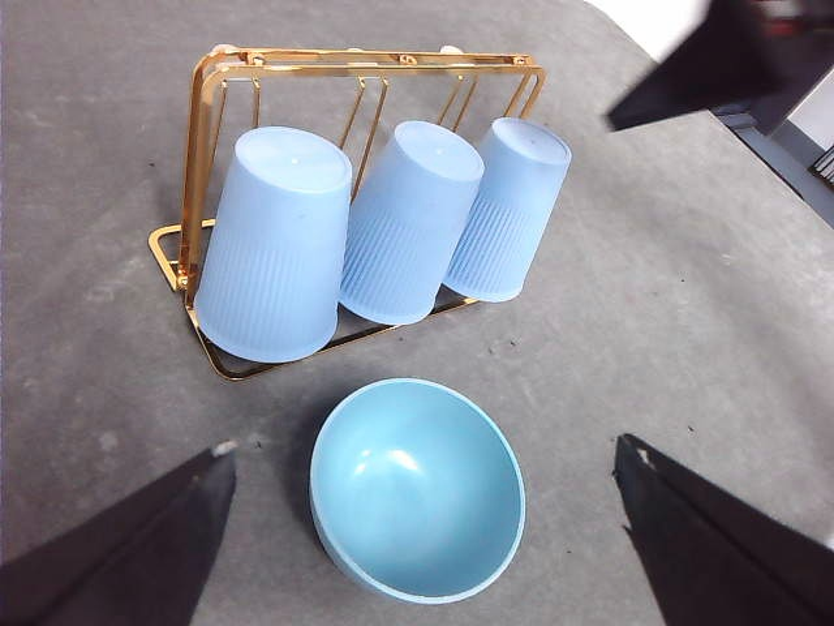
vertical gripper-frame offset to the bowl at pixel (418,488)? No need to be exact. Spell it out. Fifteen centimetres down
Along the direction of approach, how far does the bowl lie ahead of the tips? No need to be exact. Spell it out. Nineteen centimetres
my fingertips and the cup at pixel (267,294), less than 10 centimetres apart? No
